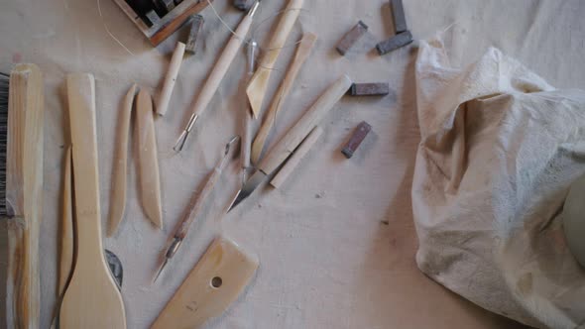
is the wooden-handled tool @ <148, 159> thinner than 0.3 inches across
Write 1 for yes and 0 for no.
0
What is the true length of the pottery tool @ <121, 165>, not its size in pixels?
About 6.4 inches.
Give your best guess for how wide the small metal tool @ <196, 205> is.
The small metal tool @ <196, 205>: about 0.5 inches.
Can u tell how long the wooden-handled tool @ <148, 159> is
About 5.9 inches.
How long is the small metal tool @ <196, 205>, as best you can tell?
Around 7.1 inches long.
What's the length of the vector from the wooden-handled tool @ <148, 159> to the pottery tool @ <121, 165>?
Estimated: 1.1 inches.
